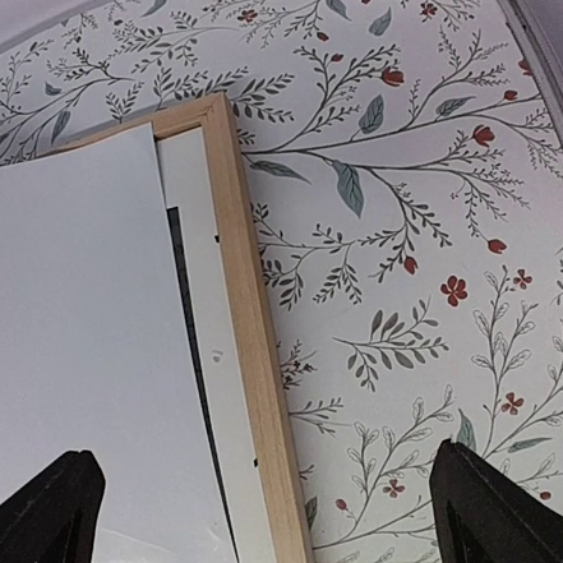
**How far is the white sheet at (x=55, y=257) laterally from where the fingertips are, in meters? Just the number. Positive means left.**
0.139

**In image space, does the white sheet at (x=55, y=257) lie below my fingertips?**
no

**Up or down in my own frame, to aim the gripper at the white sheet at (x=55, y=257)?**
down

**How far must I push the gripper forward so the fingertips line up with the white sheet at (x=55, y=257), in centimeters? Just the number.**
18.9

